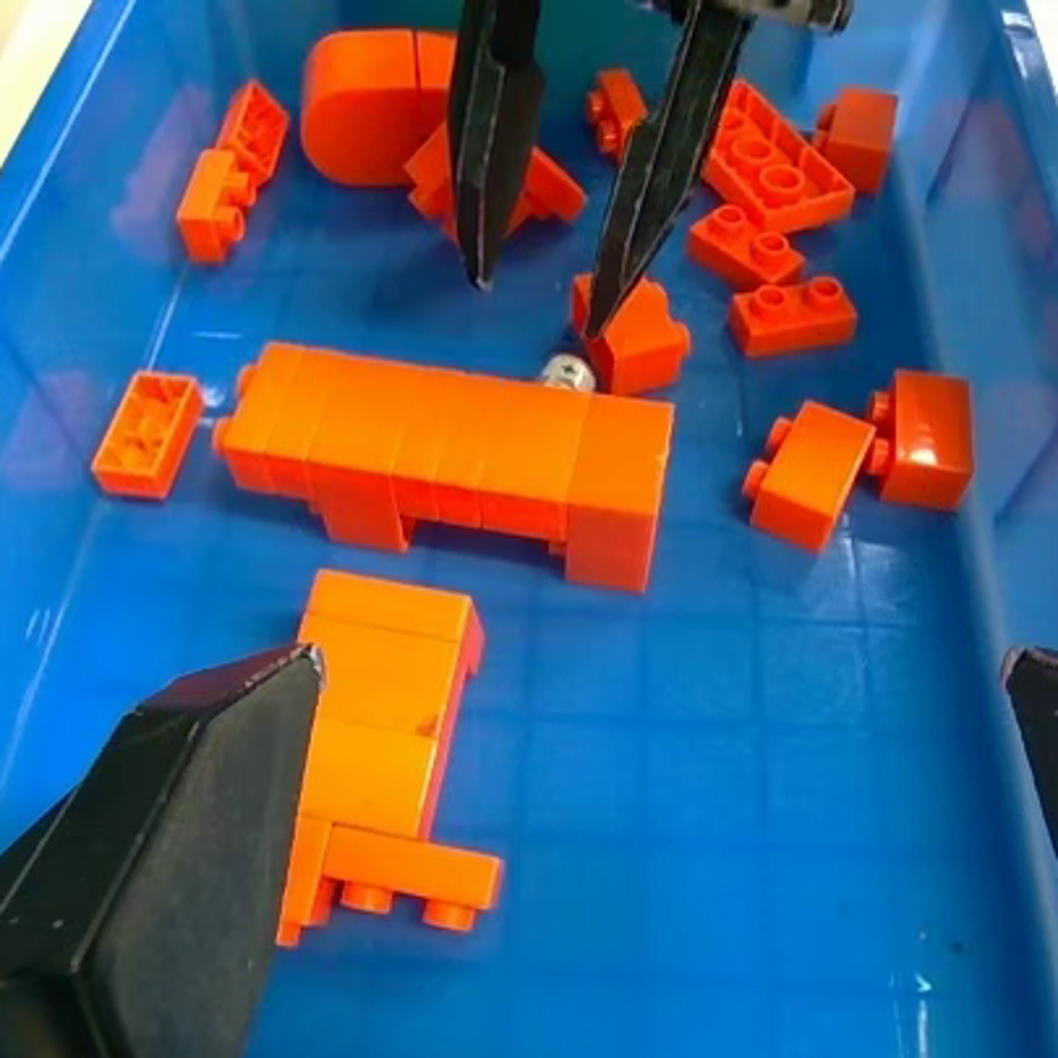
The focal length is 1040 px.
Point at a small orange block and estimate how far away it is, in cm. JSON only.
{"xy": [139, 458], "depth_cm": 23.1}
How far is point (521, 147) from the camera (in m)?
0.23
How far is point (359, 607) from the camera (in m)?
0.19
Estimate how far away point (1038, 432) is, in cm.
20.7
